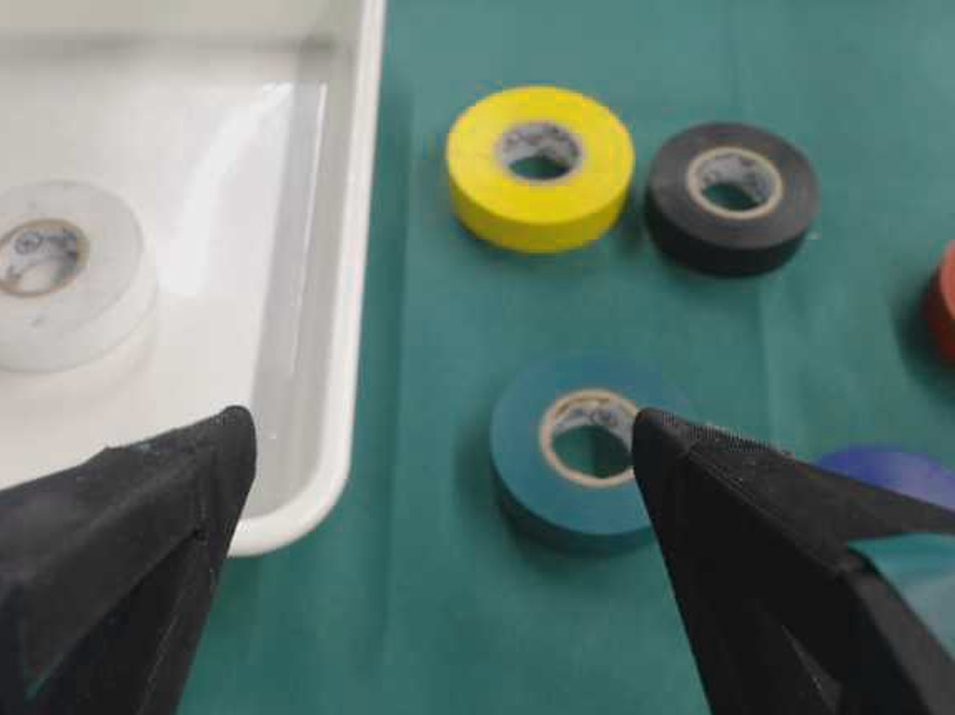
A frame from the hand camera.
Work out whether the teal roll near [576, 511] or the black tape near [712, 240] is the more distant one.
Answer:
the black tape
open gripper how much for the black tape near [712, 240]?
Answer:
about 6.4 cm
